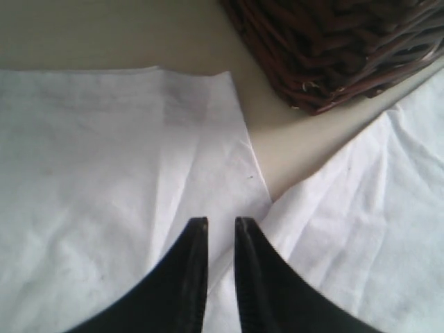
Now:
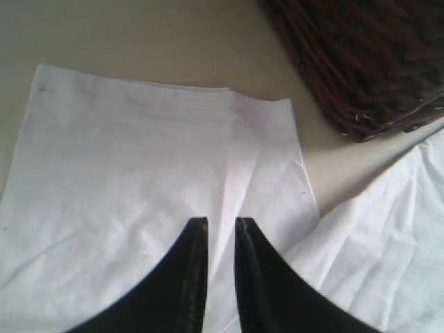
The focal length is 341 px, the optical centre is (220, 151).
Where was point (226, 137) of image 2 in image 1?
[160, 125]
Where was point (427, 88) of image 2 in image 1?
[372, 41]
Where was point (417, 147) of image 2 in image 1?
[385, 113]
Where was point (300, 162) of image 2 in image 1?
[246, 143]
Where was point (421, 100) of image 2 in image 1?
[367, 59]
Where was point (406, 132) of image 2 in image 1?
[370, 98]
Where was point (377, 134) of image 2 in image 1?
[331, 104]
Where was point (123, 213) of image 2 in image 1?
[39, 224]
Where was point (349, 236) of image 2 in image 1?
[308, 223]
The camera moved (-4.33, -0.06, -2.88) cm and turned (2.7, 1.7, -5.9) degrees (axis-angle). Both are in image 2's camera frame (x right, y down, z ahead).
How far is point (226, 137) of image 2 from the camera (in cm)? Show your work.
Match in image 1: (160, 125)
Lens distortion: small
Without the rotation = (160, 125) rotated by (-2.7, -1.7, 5.9) degrees = (152, 134)
Shift in x = 152 - 226 = -74 px
Pixels from centre = 152 - 220 = -68 px
Depth = (focal length * move right - pixels from centre * move ahead) / shift = (341 * (-4.33) - (-68) * (-2.88)) / (-74) = (-1476.53 - 195.84) / (-74) = -1672.37 / (-74) = 22.6 cm
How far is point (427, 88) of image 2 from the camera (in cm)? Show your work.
Match in image 1: (372, 41)
Lens distortion: small
Without the rotation = (372, 41) rotated by (-2.7, -1.7, 5.9) degrees = (368, 75)
Shift in x = 368 - 427 = -59 px
Pixels from centre = 368 - 220 = 148 px
Depth = (focal length * move right - pixels from centre * move ahead) / shift = (341 * (-4.33) - 148 * (-2.88)) / (-59) = (-1476.53 - (-426.24)) / (-59) = -1050.29 / (-59) = 17.8 cm
